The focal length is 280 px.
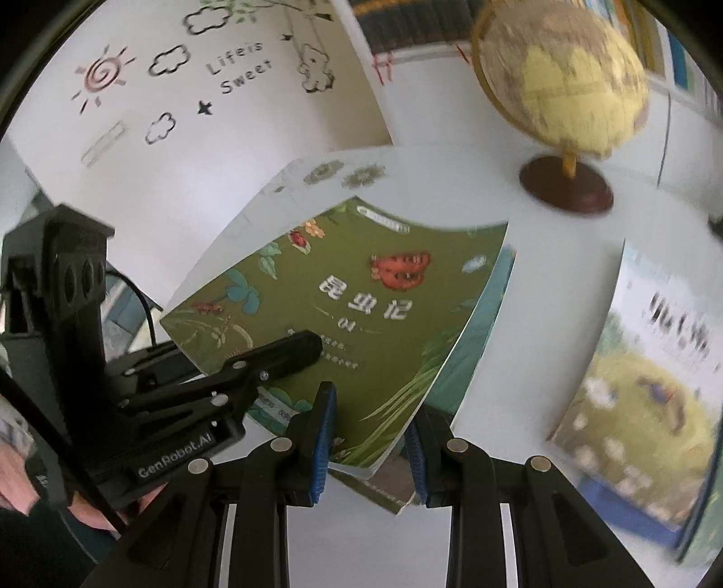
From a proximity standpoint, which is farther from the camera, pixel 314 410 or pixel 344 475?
pixel 344 475

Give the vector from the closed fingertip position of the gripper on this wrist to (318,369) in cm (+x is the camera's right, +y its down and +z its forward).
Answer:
(-2.6, -1.0, 1.7)

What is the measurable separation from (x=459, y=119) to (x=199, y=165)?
1.261 meters

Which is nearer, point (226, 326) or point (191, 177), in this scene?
point (226, 326)

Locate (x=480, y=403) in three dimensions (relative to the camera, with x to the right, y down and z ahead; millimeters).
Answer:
(85, 62, 188)

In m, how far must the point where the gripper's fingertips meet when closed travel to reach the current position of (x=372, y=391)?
0.004

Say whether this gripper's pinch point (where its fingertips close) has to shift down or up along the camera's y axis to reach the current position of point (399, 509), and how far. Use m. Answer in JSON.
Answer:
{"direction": "down", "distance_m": 0.084}

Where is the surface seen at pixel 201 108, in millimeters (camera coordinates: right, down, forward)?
(-812, -1051, 897)

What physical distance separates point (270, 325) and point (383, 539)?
17.0cm

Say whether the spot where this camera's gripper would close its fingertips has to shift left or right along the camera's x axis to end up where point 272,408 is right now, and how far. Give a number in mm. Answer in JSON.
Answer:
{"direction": "left", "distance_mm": 50}

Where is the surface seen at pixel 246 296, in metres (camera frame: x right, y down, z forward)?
(-0.078, -0.016, 0.171)

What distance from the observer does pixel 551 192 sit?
0.255 metres

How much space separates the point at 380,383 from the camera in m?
0.131

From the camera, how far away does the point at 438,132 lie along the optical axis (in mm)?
394

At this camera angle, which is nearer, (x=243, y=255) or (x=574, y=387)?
(x=574, y=387)

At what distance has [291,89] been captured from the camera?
1.253 meters

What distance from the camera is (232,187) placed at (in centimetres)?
122.9

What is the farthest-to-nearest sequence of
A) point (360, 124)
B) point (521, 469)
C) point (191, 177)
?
point (360, 124)
point (191, 177)
point (521, 469)

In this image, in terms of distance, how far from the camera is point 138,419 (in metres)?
0.075

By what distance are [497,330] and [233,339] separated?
19.7 cm

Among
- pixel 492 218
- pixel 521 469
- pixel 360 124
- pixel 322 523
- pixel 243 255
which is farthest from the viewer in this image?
pixel 360 124

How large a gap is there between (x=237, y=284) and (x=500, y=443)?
0.703 ft

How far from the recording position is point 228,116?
1035mm

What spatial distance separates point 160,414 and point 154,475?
0.027 meters

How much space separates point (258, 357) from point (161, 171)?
1366 mm

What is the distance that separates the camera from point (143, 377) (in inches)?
4.57

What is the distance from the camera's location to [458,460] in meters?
0.070
